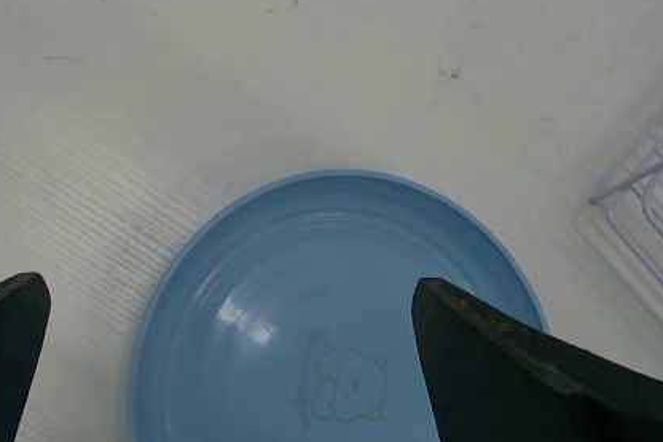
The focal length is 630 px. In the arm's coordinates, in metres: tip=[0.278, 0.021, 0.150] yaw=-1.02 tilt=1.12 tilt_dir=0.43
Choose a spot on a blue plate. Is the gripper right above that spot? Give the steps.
Blue plate: pixel (324, 385)
Going straight down, the gripper lands at: (169, 318)
Offset right in the image ~ 0.072 m
Offset up in the image ~ -0.028 m
Image right, in the arm's axes = (cos(yaw), sin(yaw)) = (cos(-1.02), sin(-1.02)) = (0.523, -0.852)
Image up, in the arm's axes = (-sin(yaw), cos(yaw)) = (0.852, 0.523)
Move = offset right * image right + offset up * image up = 0.072 * (0.523, -0.852) + (-0.028) * (0.852, 0.523) = (0.014, -0.076) m
Target = tip + move = (0.278, 0.021) + (0.014, -0.076) = (0.292, -0.055) m
Distance to move = sqrt(0.014**2 + (-0.076)**2) = 0.077 m
Lined up (within 0.02 m)? 0.077 >= 0.02, so no
